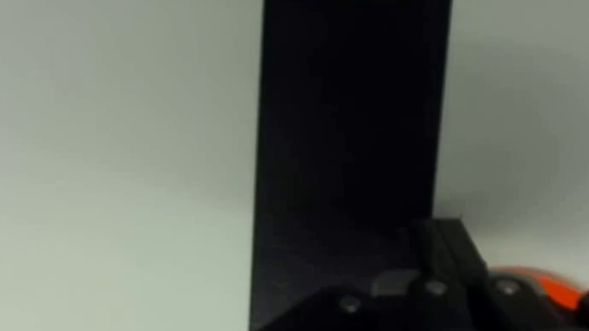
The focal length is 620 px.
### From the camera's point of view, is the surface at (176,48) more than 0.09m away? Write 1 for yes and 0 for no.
1

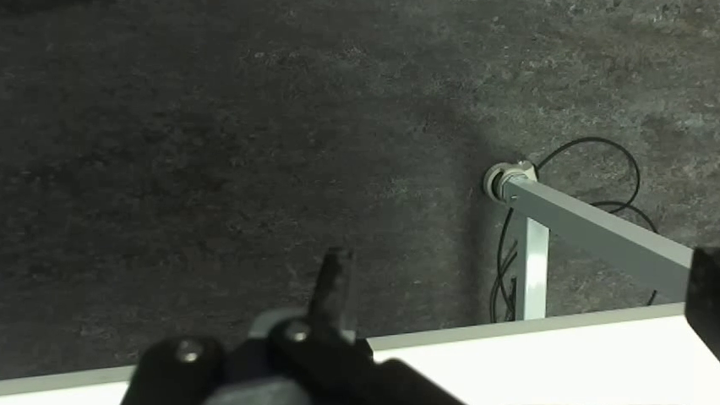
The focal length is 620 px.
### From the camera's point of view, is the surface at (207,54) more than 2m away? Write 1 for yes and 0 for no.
0

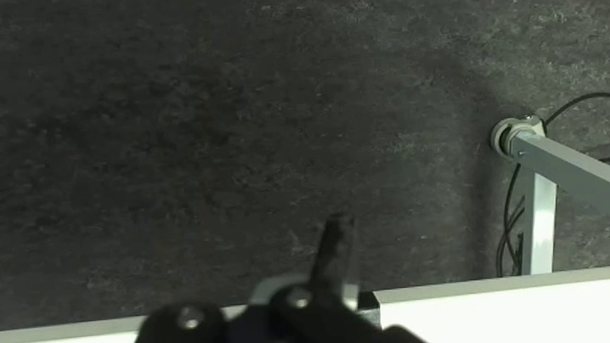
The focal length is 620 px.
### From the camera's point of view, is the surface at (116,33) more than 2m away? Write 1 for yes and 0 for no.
0

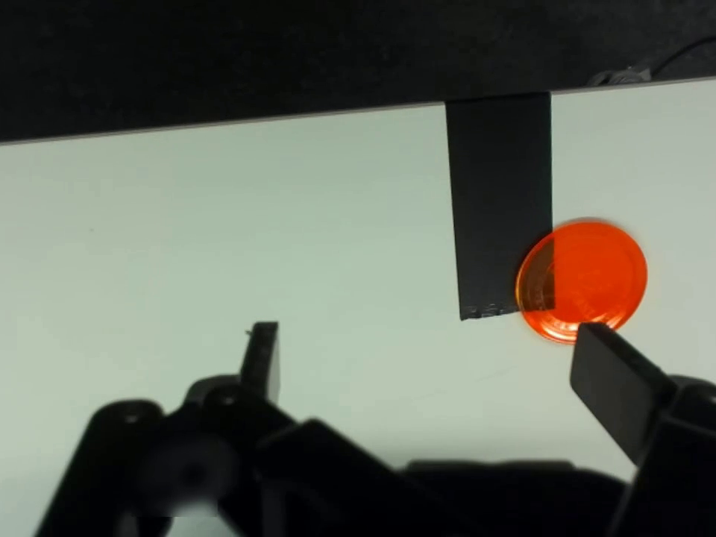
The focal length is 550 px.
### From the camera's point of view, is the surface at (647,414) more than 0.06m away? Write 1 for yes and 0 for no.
1

